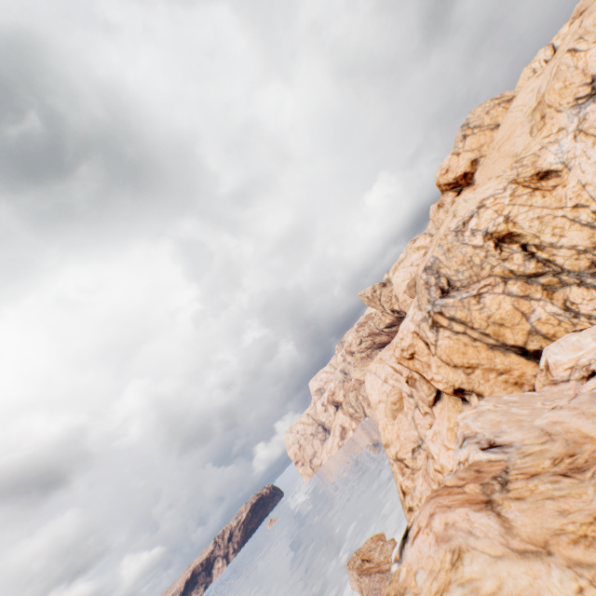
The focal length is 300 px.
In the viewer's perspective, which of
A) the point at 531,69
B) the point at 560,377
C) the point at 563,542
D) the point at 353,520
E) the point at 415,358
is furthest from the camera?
the point at 353,520

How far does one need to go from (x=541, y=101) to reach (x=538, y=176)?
7.61 m

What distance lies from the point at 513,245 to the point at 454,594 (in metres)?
24.0

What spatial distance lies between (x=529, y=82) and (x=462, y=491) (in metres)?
41.2

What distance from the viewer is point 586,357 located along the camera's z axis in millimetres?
14773

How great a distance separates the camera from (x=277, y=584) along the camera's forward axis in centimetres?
7394

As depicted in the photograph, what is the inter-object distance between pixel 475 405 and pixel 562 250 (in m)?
14.8

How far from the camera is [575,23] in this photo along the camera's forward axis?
25656 millimetres

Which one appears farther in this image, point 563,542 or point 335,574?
point 335,574

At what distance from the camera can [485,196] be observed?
86.2 feet

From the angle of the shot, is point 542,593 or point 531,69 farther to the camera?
point 531,69

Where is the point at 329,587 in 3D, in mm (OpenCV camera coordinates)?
(5297, 49092, 50594)

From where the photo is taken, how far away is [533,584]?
6.93m

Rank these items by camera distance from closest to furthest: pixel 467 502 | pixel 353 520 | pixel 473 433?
pixel 467 502 < pixel 473 433 < pixel 353 520

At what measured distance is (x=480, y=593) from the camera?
7.27 metres

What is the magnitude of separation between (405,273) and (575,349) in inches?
1684

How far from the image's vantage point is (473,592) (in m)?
7.36

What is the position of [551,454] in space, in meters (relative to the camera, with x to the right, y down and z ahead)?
(8.84, 5.47, 10.38)

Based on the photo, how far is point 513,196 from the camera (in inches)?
966

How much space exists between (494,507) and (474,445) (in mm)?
4461

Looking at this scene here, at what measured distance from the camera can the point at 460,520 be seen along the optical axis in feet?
30.5

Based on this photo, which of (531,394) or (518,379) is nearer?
(531,394)

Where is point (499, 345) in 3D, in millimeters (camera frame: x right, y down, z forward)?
(16872, 4013, 24938)
